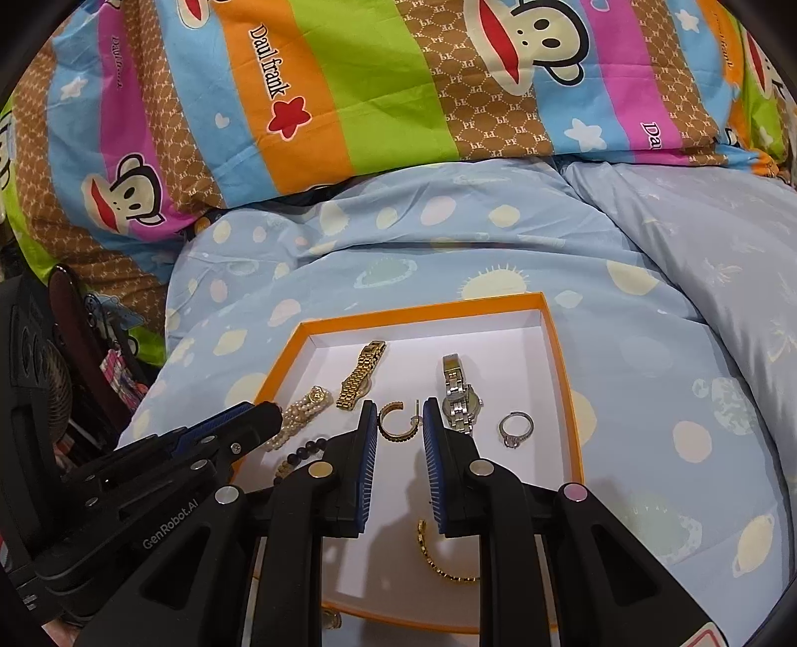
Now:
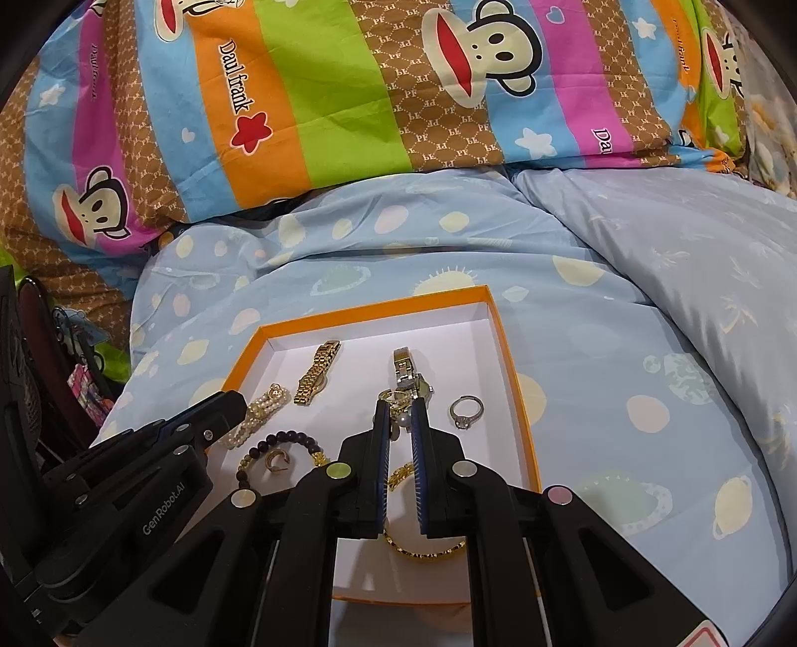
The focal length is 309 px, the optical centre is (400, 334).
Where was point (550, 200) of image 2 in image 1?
[601, 196]
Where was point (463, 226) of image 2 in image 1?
[513, 222]
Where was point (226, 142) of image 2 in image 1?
[263, 127]
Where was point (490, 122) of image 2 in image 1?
[539, 111]
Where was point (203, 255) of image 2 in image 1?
[242, 241]
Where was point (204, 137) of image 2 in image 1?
[239, 122]
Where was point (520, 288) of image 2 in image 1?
[573, 293]
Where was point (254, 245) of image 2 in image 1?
[295, 232]
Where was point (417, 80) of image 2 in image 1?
[462, 65]
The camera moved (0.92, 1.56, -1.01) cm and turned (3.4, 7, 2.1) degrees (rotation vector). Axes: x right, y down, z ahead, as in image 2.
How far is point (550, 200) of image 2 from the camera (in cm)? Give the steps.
Match in image 1: (601, 196)
Lens distortion: too large to triangulate
Depth ≈ 34.4 cm
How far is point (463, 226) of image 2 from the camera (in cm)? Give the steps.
Match in image 1: (513, 222)
Lens distortion: too large to triangulate
Depth ≈ 33.3 cm
